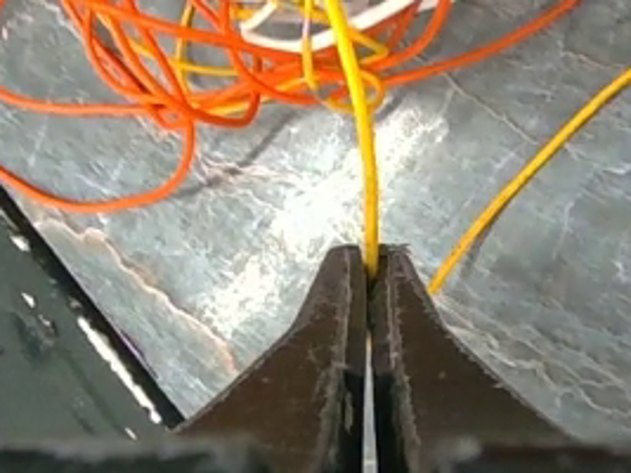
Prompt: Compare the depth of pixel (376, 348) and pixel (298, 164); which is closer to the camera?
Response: Pixel (376, 348), I think.

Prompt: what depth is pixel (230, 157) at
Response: Roughly 0.213 meters.

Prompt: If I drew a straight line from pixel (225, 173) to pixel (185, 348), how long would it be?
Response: About 0.042 meters apart.

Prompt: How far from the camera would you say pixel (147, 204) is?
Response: It's 0.221 meters away.

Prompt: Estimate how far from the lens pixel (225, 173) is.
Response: Estimated at 0.213 meters.

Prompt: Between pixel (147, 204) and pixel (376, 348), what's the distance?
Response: Around 0.126 meters.

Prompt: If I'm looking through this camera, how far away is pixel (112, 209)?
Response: 0.225 meters or so.

